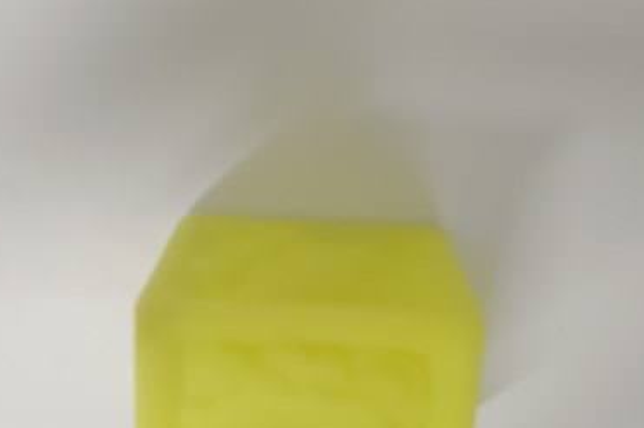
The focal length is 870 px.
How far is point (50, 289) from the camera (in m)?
0.190
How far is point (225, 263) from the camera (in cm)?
15.5
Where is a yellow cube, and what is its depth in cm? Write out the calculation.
Pixel: (311, 347)
Edge pixels: (136, 408), (471, 424)
Span in the image = √((471 - 136)² + (424 - 408)²) = 335 px
Actual span ≈ 5.3 cm
Depth = focal length × actual span / span in the image = 870 × 5.3 / 335 = 13.8 cm
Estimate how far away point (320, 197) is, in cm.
18.3
